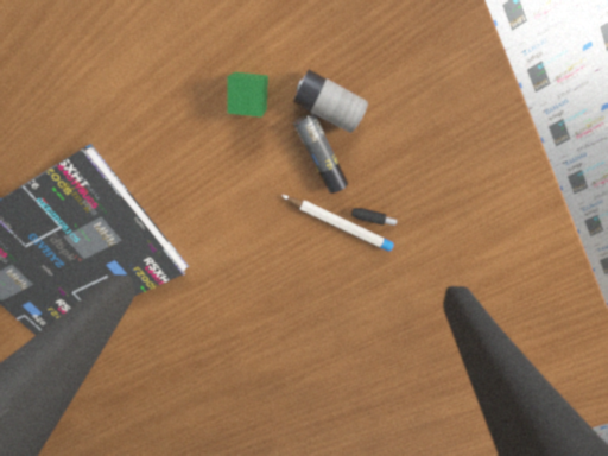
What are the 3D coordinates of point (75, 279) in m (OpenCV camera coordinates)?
(-0.230, 0.052, 0.380)

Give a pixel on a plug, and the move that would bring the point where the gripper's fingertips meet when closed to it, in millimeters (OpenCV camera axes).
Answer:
[372,216], offset (65, -28, 222)

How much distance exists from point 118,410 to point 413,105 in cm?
51.7

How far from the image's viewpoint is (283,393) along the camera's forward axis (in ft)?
1.534

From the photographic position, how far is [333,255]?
1.197 feet

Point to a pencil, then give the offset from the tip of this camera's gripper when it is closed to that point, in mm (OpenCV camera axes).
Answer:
[341, 223], offset (38, -22, 229)

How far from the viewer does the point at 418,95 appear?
0.289 m

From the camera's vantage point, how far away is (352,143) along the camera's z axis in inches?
12.21

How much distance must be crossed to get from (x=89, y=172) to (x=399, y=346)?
352mm

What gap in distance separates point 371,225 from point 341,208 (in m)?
0.032

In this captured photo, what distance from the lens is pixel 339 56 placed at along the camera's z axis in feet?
0.916

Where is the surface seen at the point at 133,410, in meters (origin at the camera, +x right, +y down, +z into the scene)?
(-0.225, 0.241, 0.500)

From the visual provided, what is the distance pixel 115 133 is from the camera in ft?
1.040

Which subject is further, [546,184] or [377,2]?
[546,184]

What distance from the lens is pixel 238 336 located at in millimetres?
424

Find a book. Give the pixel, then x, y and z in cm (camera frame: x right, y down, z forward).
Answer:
(76,240), at (-21.5, 1.2, 35.7)

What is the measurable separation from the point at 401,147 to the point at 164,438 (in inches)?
19.80

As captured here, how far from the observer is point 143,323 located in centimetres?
42.2

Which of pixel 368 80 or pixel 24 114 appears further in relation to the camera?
pixel 24 114

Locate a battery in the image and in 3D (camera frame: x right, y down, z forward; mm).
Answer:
(321, 152), at (14, -59, 297)

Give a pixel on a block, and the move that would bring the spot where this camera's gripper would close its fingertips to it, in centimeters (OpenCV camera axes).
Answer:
[247,94], offset (-3.5, -11.4, 16.3)
